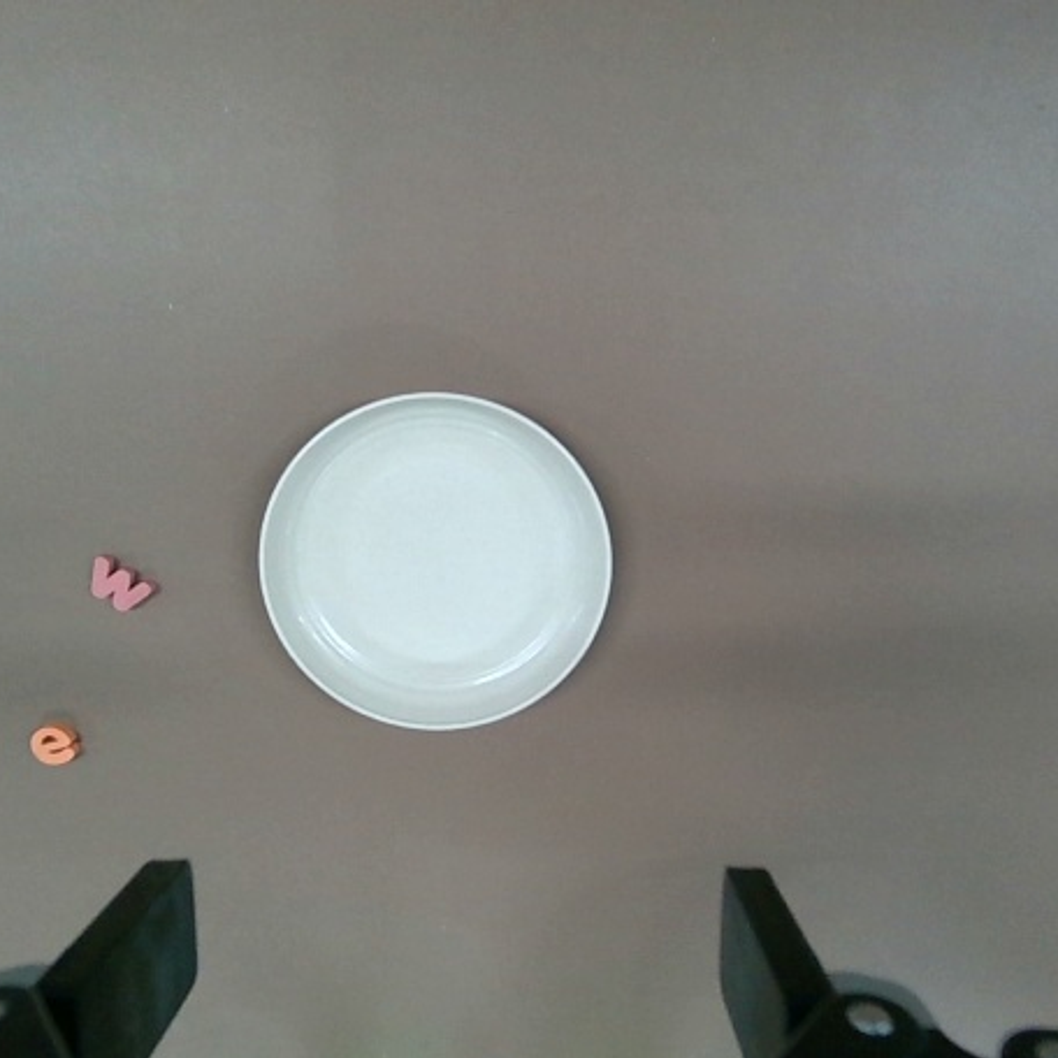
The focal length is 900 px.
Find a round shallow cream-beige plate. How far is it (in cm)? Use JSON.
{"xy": [435, 532], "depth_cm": 52.0}
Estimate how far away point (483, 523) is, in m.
0.519
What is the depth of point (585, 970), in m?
0.610
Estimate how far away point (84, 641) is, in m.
0.540
